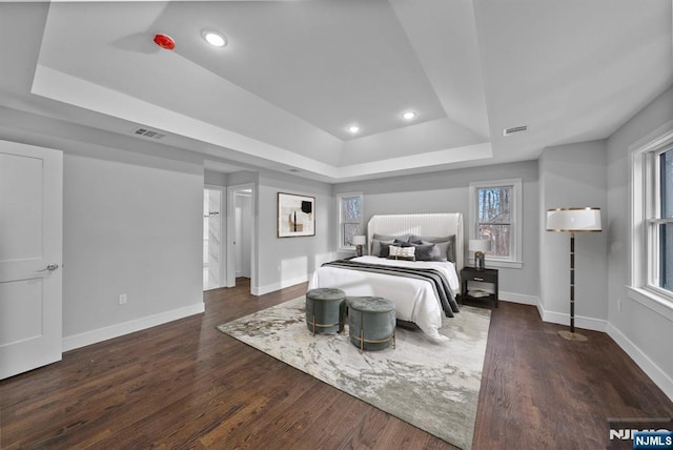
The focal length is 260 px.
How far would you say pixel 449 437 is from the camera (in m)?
1.68

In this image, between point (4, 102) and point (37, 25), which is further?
point (4, 102)

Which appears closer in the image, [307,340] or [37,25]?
[37,25]

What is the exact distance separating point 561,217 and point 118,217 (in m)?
5.37

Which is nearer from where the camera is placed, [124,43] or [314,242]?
[124,43]

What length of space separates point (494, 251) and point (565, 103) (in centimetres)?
303

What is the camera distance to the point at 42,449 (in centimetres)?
163

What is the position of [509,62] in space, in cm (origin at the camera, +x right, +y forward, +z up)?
(120, 180, 113)

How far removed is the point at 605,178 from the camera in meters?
3.27

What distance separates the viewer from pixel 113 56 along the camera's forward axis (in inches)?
93.5

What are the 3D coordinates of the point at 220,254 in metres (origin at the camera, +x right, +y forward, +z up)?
(-2.49, 5.54, -0.64)

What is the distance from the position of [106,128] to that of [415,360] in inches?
170

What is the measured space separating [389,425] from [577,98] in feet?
10.2

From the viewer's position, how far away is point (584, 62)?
1776mm

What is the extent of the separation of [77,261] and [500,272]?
6149 millimetres

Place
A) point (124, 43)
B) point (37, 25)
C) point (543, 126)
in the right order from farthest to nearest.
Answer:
point (543, 126) → point (124, 43) → point (37, 25)

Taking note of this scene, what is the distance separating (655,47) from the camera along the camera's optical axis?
162cm

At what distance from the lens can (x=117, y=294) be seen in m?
3.21

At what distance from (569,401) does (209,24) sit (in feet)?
13.8

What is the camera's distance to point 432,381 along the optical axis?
2.29 metres

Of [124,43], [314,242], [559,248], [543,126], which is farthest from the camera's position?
[314,242]

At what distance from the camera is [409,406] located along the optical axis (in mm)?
1978

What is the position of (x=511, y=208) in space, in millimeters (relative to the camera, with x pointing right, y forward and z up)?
(3142, 4641, 293)
